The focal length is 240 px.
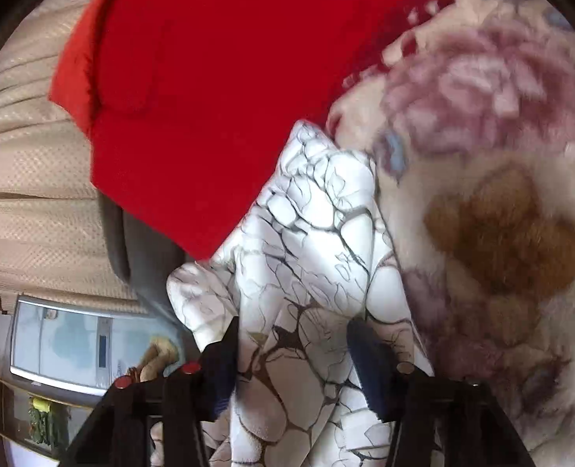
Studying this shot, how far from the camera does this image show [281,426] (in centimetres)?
8.0

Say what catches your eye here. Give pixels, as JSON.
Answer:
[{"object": "floral blanket", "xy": [505, 216]}]

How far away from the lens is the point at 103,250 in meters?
0.849

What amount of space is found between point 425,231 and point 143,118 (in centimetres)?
51.0

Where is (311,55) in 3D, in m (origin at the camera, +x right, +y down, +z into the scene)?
(0.028, -0.232, 0.252)

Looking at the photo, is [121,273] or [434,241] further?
[121,273]

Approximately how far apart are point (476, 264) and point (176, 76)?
1.514 ft

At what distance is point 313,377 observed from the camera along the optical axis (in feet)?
0.322

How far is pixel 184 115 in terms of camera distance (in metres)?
0.359

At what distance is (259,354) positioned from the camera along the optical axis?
93 millimetres

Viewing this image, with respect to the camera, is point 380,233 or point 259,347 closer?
point 259,347

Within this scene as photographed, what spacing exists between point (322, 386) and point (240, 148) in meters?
0.342

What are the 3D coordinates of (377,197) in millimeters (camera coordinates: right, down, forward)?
(56, -24, 145)

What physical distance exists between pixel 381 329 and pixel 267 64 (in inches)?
13.34

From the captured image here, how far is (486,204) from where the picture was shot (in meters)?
0.076

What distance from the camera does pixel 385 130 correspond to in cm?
14.1

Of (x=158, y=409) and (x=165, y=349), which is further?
(x=165, y=349)

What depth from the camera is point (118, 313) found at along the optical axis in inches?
40.37
